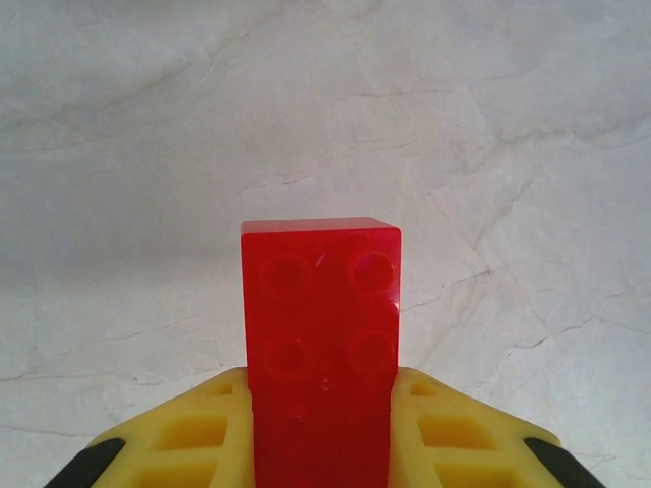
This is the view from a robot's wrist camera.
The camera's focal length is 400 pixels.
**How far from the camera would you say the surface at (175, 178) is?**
About 7.5 in from the camera.

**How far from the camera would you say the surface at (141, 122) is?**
About 7.4 in from the camera.

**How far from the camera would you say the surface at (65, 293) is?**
About 6.8 in from the camera.

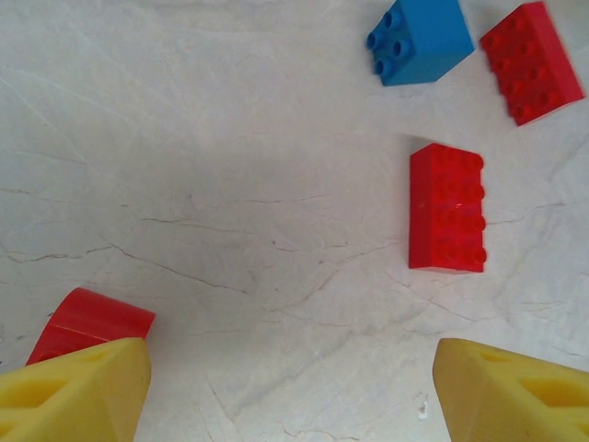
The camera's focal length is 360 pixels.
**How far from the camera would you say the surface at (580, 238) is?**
About 9.1 in from the camera.

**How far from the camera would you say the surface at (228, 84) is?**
About 6.9 in from the camera.

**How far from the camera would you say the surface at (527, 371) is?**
About 2.8 in from the camera.

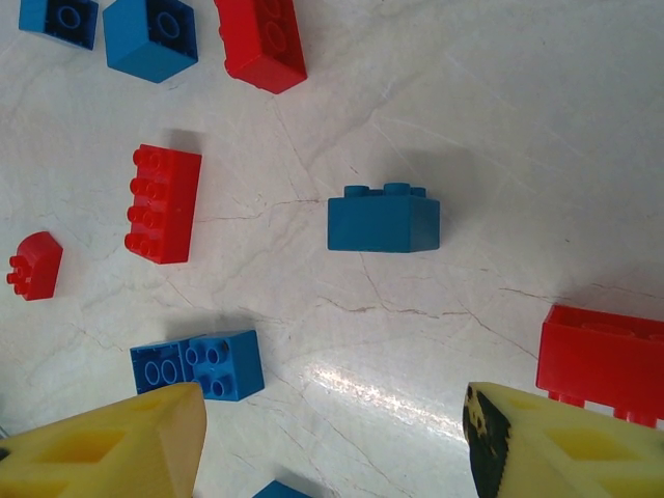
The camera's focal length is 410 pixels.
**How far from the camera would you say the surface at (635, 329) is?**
About 4.7 in from the camera.

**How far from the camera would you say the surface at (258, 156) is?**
About 8.2 in from the camera.

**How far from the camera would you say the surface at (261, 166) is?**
About 8.1 in from the camera.

